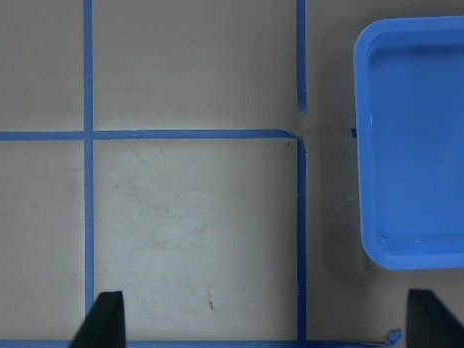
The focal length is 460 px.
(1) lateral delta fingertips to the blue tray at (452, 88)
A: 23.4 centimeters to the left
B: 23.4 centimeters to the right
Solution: B
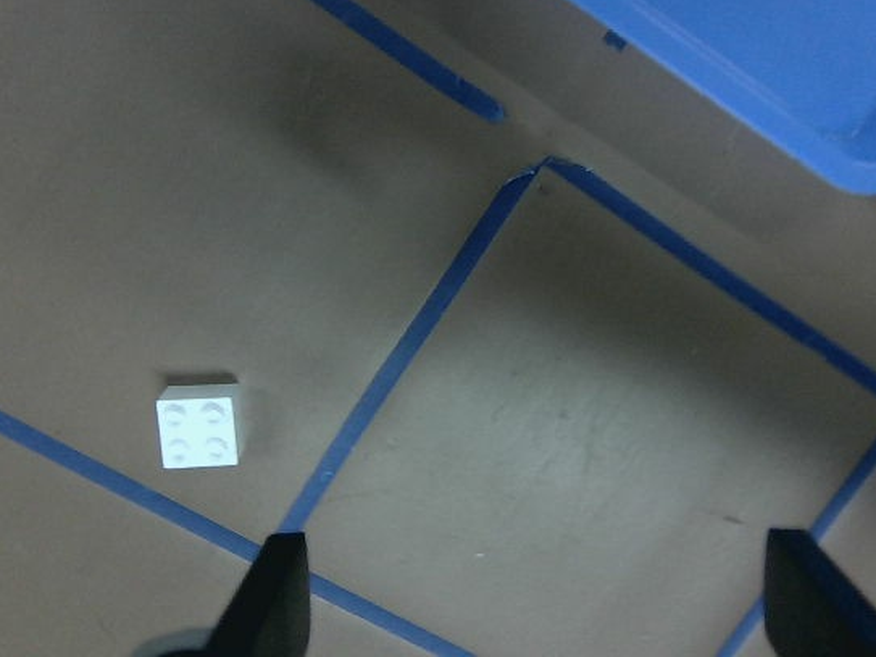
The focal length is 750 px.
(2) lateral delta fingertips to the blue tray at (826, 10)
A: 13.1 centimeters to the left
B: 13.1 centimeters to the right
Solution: B
